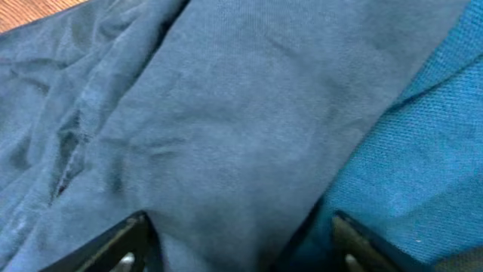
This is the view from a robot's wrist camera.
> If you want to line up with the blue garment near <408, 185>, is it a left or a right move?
The blue garment near <408, 185>? right.
